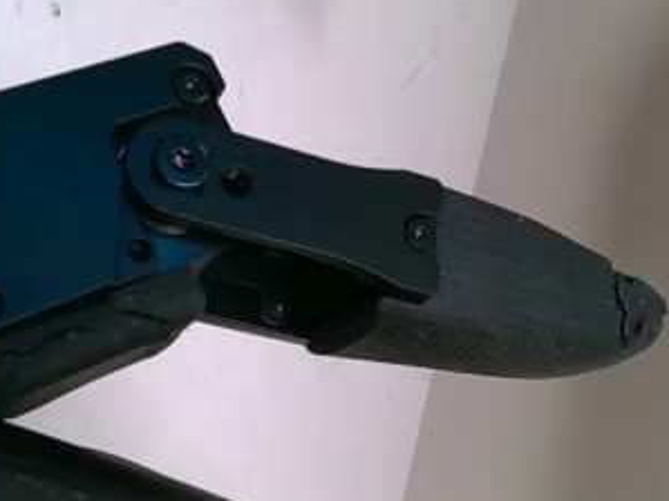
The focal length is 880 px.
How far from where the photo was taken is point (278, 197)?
8.9 centimetres

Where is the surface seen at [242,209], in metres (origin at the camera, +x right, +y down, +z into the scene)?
(-0.009, -0.004, 0.087)

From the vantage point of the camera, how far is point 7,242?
0.254 ft

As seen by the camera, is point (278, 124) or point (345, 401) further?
point (345, 401)

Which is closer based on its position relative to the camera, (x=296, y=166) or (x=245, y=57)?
(x=296, y=166)

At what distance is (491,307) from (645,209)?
101.5cm

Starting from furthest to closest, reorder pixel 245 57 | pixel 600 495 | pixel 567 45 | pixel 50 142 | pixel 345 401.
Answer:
pixel 567 45 > pixel 600 495 > pixel 345 401 > pixel 245 57 > pixel 50 142

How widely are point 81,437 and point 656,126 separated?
925mm

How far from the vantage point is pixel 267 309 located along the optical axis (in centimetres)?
10.1

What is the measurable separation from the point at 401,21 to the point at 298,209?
56.1 cm

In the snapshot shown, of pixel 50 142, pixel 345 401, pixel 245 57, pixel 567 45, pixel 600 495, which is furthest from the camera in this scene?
pixel 567 45

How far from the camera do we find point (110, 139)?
0.281 ft

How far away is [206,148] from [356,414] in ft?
1.827

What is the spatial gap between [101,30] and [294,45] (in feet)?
0.546

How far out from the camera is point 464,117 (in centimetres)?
80.2

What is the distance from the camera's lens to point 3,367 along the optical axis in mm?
77

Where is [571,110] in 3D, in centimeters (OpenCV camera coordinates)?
(28.7, -16.9, 112.6)

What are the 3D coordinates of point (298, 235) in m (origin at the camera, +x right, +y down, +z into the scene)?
(-0.004, -0.001, 0.089)

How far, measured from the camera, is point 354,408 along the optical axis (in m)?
0.627

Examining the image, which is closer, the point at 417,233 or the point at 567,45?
the point at 417,233

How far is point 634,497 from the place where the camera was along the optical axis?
0.921 metres

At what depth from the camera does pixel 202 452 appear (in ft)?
1.383

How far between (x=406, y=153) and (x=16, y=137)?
0.580 m
